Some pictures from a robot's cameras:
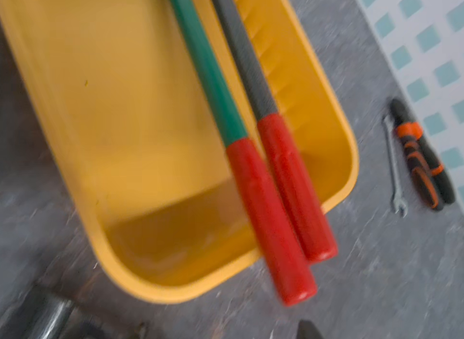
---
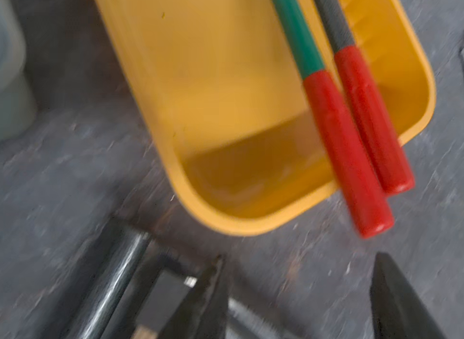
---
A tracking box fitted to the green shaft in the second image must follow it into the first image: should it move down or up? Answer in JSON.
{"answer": "down"}
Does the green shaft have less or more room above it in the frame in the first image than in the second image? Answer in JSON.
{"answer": "more"}
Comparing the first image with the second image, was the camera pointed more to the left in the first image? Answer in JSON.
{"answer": "no"}
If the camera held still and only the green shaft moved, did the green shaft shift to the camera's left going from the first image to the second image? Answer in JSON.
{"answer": "no"}
